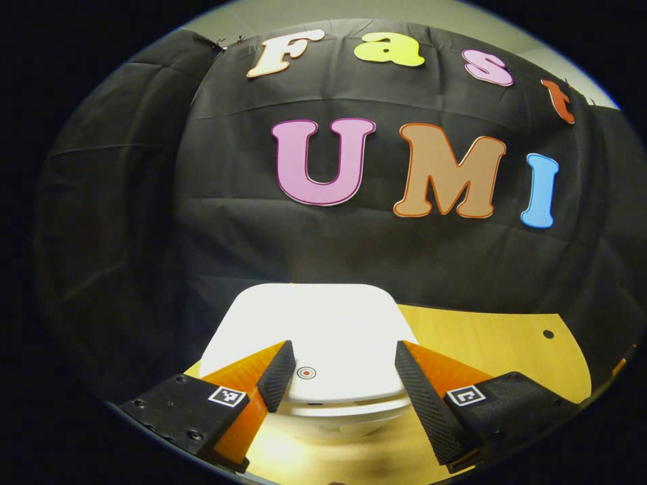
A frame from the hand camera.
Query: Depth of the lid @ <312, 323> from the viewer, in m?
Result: The camera is 0.196 m from the lid @ <312, 323>.
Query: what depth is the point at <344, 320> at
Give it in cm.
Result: Roughly 20.0 cm from the viewpoint.
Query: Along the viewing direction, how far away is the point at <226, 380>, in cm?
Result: 8.5 cm or so.
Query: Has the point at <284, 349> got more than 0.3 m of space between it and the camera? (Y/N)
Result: N
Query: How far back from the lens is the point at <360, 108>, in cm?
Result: Somewhere near 49.2 cm.
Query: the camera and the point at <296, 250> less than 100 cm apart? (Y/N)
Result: Y
